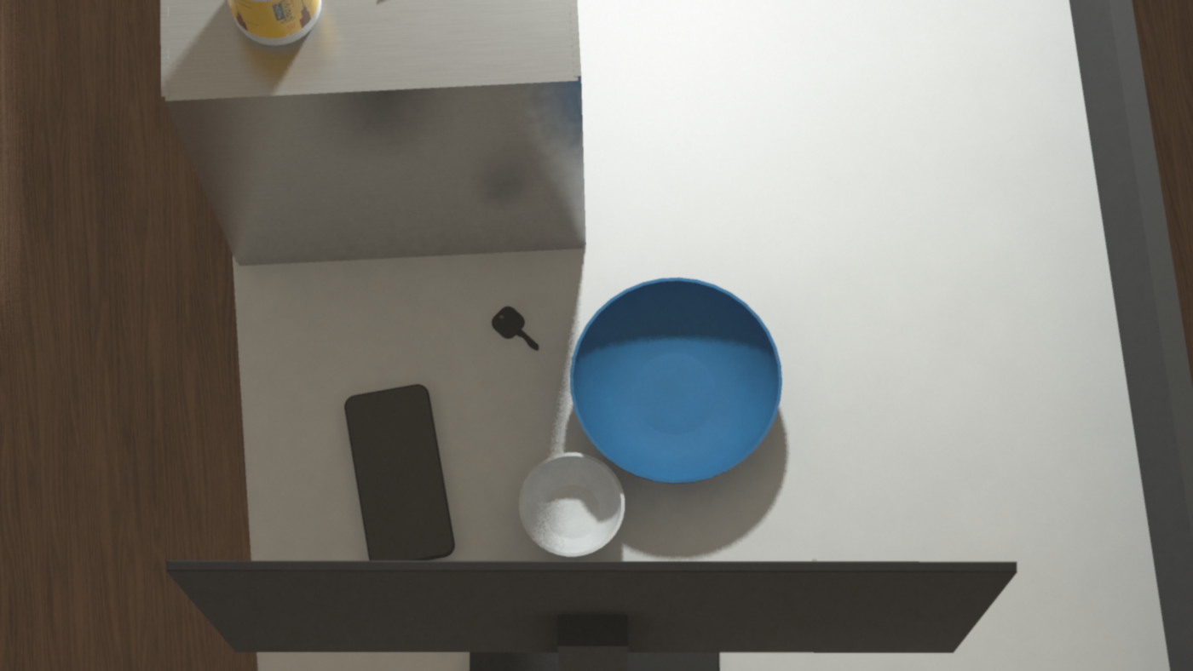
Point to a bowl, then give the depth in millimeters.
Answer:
(676, 380), 2472 millimeters

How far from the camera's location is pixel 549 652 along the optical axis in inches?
94.50

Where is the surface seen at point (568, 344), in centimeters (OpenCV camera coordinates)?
(-2.5, 0.8, 248.5)

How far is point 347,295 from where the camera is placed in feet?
8.20

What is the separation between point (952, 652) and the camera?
7.641 feet

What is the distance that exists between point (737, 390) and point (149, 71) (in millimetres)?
1053

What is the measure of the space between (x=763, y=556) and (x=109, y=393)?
3.219 ft

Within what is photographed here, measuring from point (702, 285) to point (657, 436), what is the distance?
0.14 m

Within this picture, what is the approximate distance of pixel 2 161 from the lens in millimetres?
3179

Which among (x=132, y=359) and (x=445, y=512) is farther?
(x=132, y=359)

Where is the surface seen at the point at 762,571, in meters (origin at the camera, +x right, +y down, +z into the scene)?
(0.119, 0.170, 1.967)

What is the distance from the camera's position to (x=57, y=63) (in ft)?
10.54

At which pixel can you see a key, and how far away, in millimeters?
(512, 325), 2487 millimeters

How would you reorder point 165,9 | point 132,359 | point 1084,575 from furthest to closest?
1. point 132,359
2. point 1084,575
3. point 165,9

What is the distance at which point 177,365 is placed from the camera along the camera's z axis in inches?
122.55

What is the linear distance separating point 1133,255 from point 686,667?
0.53 m

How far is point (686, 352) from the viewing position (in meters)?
2.48

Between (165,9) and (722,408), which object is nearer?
(165,9)

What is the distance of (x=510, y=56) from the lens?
209.6 centimetres
